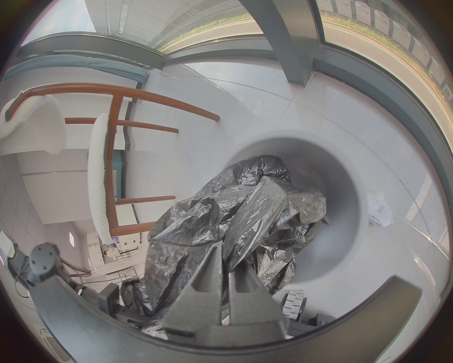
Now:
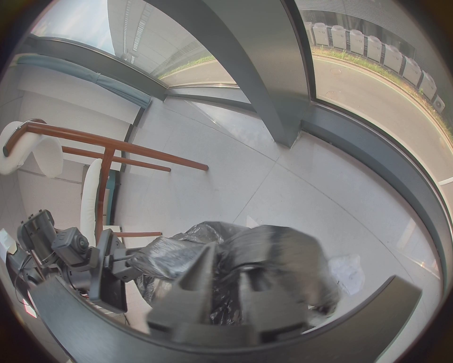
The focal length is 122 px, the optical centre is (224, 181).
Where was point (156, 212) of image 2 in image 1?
[166, 177]
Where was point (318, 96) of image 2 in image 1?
[327, 40]
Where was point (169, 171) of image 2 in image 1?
[177, 132]
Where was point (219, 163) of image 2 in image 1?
[230, 111]
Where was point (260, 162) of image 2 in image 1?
[275, 102]
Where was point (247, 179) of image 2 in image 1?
[262, 121]
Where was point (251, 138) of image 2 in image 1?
[263, 81]
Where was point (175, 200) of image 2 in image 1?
[186, 158]
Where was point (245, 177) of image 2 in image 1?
[260, 119]
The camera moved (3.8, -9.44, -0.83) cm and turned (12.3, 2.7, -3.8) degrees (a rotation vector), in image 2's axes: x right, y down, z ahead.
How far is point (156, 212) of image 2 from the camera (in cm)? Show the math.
In image 1: (166, 177)
Lens distortion: too large to triangulate
Depth ≈ 72.3 cm
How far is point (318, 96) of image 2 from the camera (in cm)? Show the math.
In image 1: (327, 40)
Lens distortion: too large to triangulate
Depth ≈ 23.6 cm
